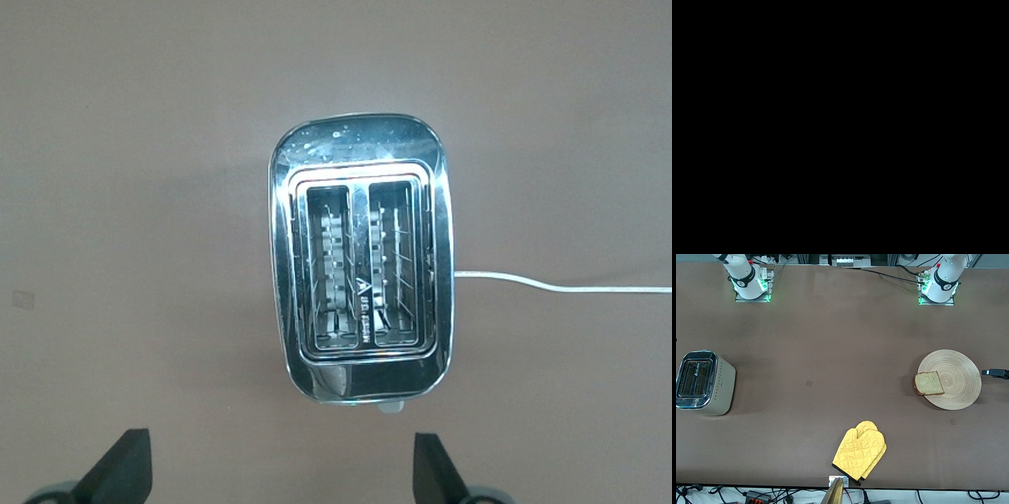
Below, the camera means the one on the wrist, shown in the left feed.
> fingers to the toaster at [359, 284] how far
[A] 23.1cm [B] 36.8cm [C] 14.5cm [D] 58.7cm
[A] 23.1cm
